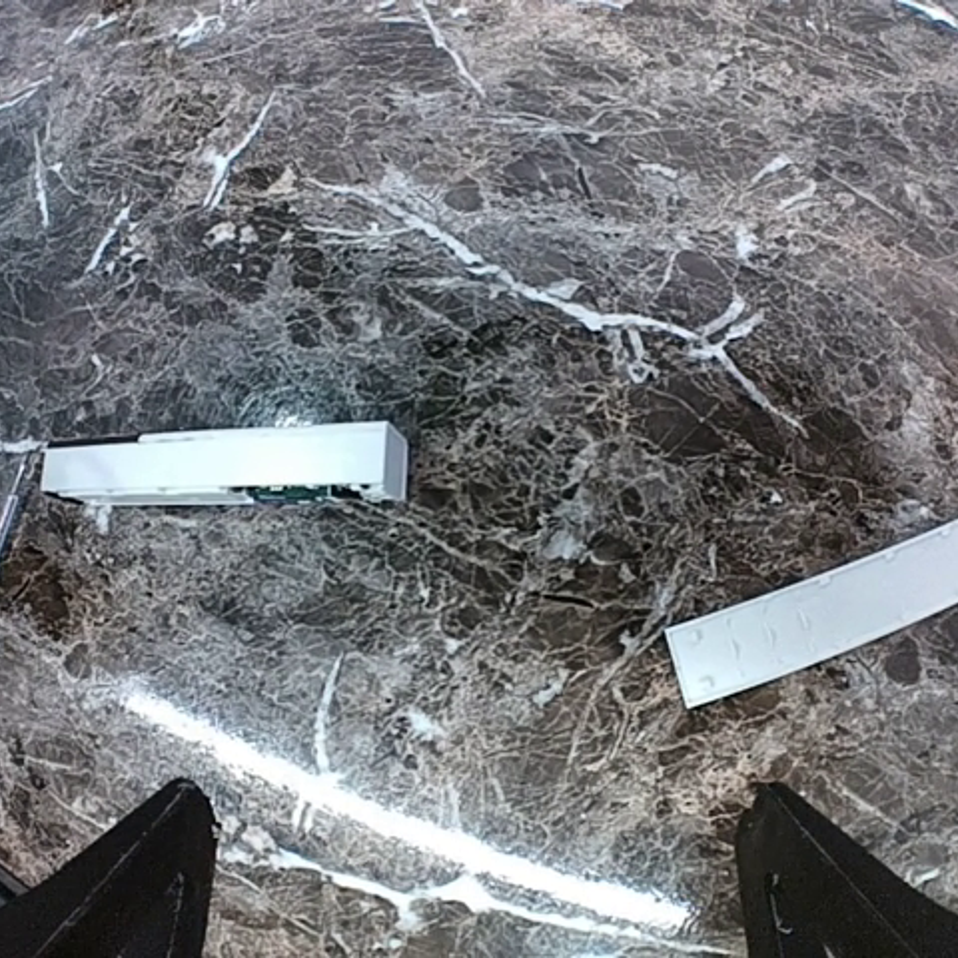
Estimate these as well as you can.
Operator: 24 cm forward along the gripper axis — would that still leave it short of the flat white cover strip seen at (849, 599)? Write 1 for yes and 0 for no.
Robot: 0
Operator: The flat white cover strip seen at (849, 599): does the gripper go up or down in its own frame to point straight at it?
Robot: down
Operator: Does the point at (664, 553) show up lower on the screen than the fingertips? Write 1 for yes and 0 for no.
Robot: 0
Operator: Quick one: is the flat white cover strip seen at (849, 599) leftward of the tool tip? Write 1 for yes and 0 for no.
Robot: 0
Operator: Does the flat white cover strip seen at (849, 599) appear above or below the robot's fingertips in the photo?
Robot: above
